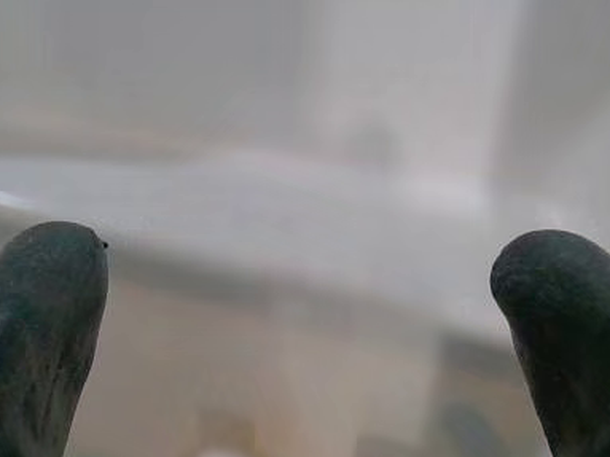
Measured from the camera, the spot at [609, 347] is 7.7 centimeters away.
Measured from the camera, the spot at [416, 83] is 21.6 centimeters away.
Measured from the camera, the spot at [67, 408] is 8.2 centimeters away.
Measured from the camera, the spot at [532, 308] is 9.3 centimeters away.
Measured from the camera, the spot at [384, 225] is 21.5 centimeters away.
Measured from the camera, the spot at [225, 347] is 28.2 centimeters away.
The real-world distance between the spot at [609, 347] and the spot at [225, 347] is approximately 22.0 centimeters.
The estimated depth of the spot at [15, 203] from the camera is 21.2 centimeters.
